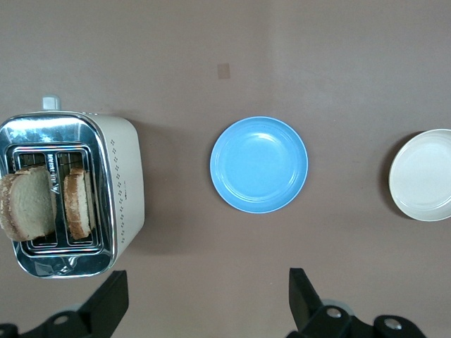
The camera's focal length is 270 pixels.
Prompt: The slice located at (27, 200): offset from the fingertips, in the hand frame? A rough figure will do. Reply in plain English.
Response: The three-part move needed to put the fingertips on the slice located at (27, 200) is 265 millimeters to the left, 5 millimeters up and 207 millimeters forward.

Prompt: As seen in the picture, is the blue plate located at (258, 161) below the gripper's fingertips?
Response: No.

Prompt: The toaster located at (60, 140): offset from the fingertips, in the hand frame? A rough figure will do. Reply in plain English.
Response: The three-part move needed to put the fingertips on the toaster is 222 millimeters to the left, 87 millimeters up and 219 millimeters forward.

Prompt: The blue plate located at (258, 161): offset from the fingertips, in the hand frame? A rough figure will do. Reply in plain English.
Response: The three-part move needed to put the fingertips on the blue plate is 74 millimeters to the right, 49 millimeters up and 408 millimeters forward.

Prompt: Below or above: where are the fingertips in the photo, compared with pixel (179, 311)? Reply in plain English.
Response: The fingertips appear above pixel (179, 311) in the photo.

